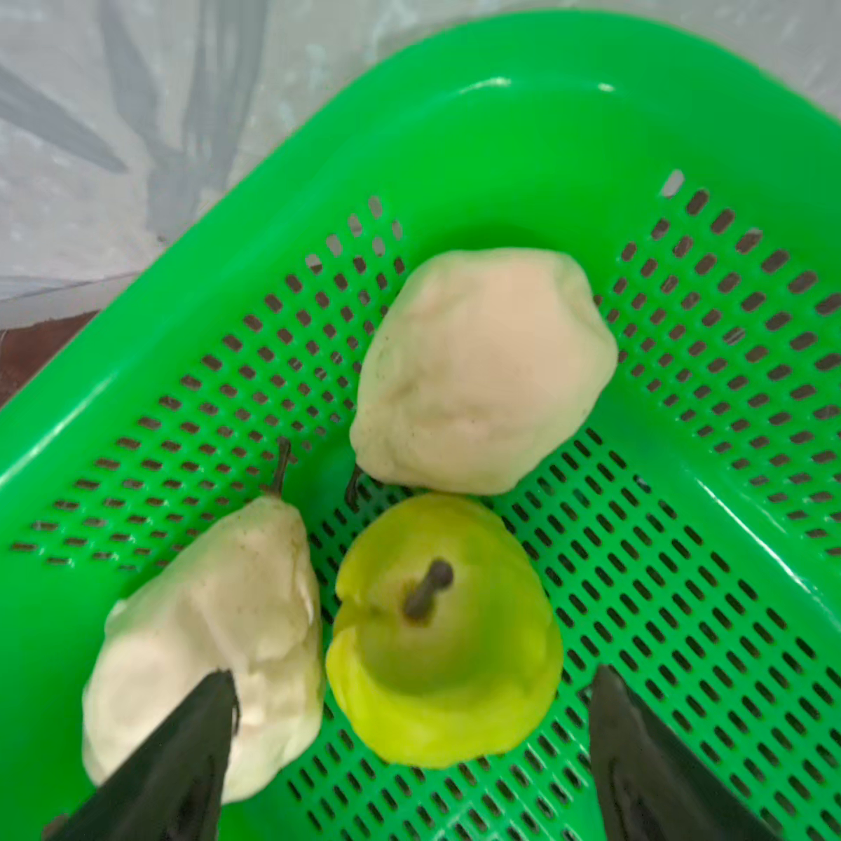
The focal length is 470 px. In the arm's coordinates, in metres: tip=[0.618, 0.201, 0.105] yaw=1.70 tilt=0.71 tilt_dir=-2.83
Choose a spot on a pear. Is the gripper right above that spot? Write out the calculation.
Pear: pixel (443, 661)
Going straight down, the gripper lands at: (428, 656)
Error right in the picture ≈ 0.004 m
Error up in the picture ≈ -0.002 m
Picture right, in the arm's axes = (cos(yaw), sin(yaw)) = (cos(1.70), sin(1.70)) = (-0.129, 0.992)
Picture up, in the arm's axes = (-sin(yaw), cos(yaw)) = (-0.992, -0.129)
Move = error right · picture right + error up · picture up = 0.004 · (-0.129, 0.992) + (-0.002) · (-0.992, -0.129) = (0.001, 0.004) m
New position = tip + move = (0.618, 0.201) + (0.001, 0.004) = (0.619, 0.205) m
Distance to move = √(0.001² + 0.004²) = 0.004 m
Lined up (within 0.02 m)? 0.004 < 0.02, so yes
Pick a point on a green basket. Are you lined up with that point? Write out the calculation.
Green basket: pixel (803, 530)
Going straight down, the gripper lands at: (428, 656)
Error right in the picture ≈ 0.118 m
Error up in the picture ≈ 0.033 m
Picture right, in the arm's axes = (cos(yaw), sin(yaw)) = (cos(1.70), sin(1.70)) = (-0.129, 0.992)
Picture up, in the arm's axes = (-sin(yaw), cos(yaw)) = (-0.992, -0.129)
Move = error right · picture right + error up · picture up = 0.118 · (-0.129, 0.992) + 0.033 · (-0.992, -0.129) = (-0.048, 0.113) m
New position = tip + move = (0.618, 0.201) + (-0.048, 0.113) = (0.570, 0.314) m
Distance to move = √((-0.048)² + 0.113²) = 0.123 m
Lined up (within 0.02 m)? 0.123 ≥ 0.02, so no
